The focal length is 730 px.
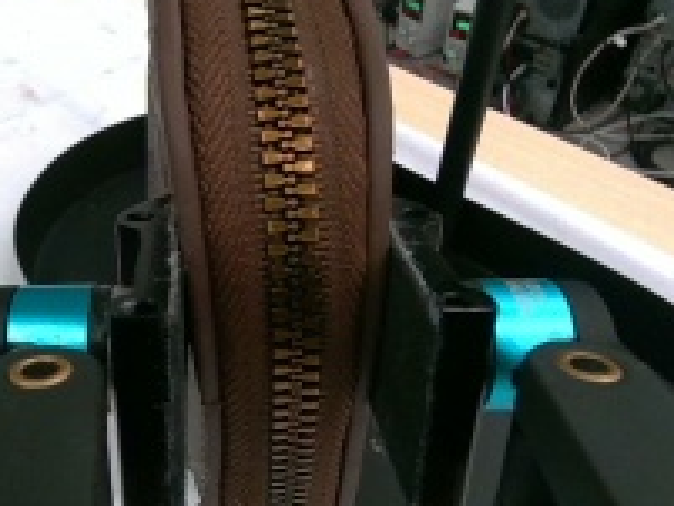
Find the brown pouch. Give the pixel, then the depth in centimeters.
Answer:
(269, 199), 9.2 centimeters

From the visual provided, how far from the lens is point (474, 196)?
37.6cm

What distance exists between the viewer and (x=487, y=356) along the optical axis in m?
0.088

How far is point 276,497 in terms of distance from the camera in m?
0.109

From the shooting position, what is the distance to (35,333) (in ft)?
0.269

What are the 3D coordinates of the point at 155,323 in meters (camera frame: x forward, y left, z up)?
(0.080, 0.020, -0.008)

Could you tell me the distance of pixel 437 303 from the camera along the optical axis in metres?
0.087

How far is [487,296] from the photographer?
0.291ft

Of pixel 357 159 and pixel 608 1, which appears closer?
pixel 357 159

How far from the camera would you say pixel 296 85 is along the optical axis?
3.69 inches

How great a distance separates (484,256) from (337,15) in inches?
8.79

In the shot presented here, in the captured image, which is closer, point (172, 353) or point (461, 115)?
point (172, 353)

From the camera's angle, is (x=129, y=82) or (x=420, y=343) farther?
(x=129, y=82)

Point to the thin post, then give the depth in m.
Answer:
(484,48), 0.253 m

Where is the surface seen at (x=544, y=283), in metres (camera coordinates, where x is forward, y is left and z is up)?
(0.099, -0.026, -0.004)

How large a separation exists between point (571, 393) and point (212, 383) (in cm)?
4.7

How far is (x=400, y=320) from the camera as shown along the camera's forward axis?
0.097 metres

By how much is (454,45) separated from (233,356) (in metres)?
1.734

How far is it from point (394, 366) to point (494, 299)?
18 mm
